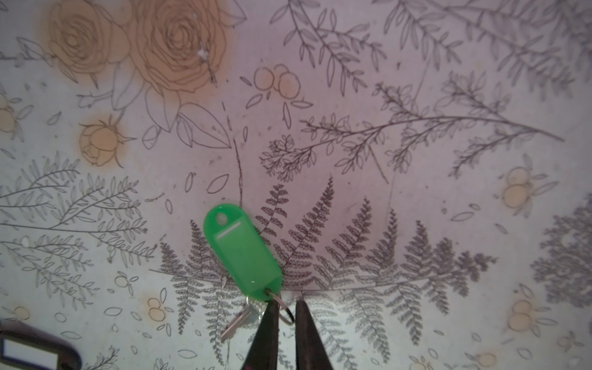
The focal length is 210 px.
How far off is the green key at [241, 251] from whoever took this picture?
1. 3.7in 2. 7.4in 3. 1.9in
1
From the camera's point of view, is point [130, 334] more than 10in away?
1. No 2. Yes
1
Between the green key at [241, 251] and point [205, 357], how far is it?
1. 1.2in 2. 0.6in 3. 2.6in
3
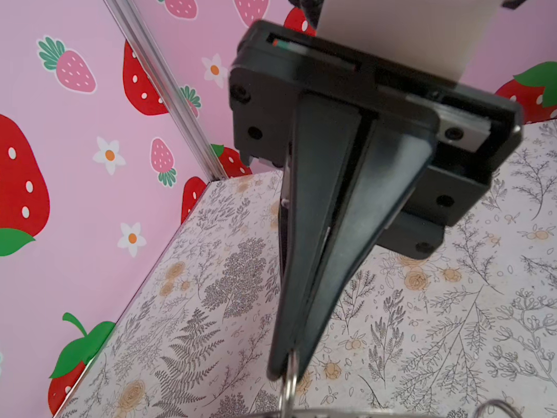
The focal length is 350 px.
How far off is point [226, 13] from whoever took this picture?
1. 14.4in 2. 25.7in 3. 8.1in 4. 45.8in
2
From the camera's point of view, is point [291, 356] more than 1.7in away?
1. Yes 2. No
1
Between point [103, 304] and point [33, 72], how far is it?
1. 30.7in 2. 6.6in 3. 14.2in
3
